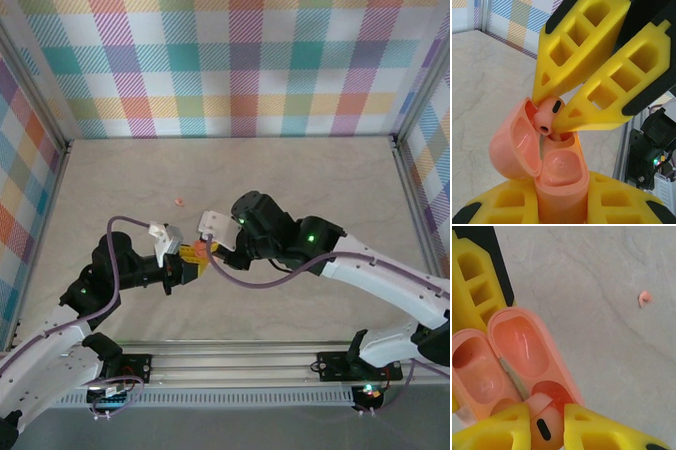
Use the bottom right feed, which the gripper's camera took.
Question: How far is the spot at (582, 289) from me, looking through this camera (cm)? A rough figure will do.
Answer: about 43 centimeters

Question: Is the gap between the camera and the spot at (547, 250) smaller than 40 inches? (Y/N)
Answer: Y

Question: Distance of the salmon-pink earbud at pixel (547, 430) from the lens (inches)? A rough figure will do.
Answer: about 3 inches

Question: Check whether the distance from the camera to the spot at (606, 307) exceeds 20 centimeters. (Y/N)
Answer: Y

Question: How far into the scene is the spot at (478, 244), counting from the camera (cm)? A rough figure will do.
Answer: about 10 centimeters

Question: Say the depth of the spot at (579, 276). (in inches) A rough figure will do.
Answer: about 17 inches

